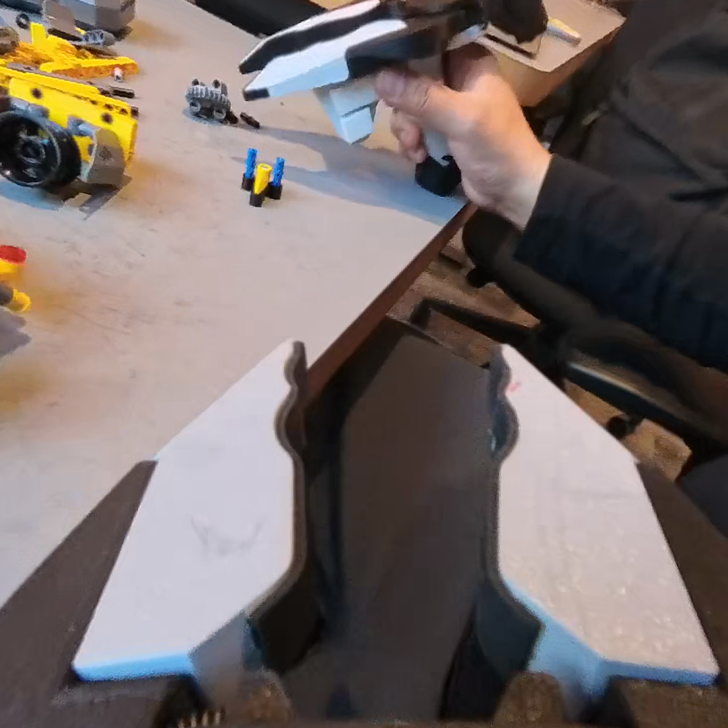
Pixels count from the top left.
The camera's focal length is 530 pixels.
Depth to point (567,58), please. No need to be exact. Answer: 23 in.
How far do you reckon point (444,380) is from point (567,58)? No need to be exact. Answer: 18 in.
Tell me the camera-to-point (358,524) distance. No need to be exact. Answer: 9 in.
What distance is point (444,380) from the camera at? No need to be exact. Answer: 13 in.
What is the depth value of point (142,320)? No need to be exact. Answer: 9 in.
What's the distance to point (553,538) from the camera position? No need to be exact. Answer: 3 in.
